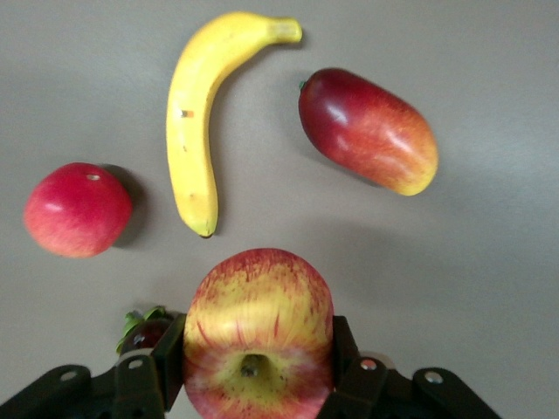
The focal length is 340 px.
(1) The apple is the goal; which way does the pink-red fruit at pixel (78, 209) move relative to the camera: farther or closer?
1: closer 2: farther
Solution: 1
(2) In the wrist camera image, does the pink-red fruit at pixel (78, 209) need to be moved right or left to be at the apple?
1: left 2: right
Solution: 2
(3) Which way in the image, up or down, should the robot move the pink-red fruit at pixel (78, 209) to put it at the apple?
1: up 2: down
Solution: 2
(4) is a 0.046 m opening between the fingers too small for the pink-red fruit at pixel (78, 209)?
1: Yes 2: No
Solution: 1
